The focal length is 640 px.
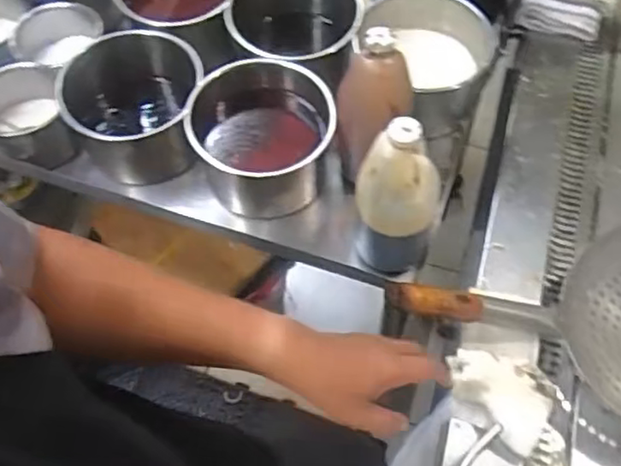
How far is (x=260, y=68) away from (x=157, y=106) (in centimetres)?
16.8

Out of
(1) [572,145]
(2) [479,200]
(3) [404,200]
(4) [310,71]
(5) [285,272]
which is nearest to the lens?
(3) [404,200]

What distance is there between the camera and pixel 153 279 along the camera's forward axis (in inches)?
19.16

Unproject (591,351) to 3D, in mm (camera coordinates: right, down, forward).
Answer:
(327, 138, 741)

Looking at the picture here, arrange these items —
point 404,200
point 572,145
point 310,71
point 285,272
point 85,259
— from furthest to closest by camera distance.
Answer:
point 285,272 > point 572,145 > point 310,71 > point 404,200 > point 85,259

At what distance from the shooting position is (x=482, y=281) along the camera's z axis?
0.762 meters

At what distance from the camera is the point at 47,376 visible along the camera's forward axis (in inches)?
12.64

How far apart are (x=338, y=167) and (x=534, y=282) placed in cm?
29.3

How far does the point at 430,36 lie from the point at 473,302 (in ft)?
1.349

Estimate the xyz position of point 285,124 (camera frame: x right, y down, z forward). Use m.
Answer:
(-0.034, -0.144, 0.847)

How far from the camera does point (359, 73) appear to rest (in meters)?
0.693

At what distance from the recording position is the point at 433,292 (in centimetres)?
67.8

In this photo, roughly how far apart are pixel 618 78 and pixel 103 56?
0.777 m

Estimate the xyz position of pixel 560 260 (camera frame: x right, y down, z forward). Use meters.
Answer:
(0.334, 0.037, 0.851)

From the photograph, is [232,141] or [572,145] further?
[572,145]

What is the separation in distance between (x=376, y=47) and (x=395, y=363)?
326mm

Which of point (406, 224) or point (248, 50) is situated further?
point (248, 50)

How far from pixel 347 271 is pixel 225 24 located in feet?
1.215

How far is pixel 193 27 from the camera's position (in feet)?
2.784

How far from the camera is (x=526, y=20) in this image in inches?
37.47

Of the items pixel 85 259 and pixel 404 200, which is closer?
pixel 85 259

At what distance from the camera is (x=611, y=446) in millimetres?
744

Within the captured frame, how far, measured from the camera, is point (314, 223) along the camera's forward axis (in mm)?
813
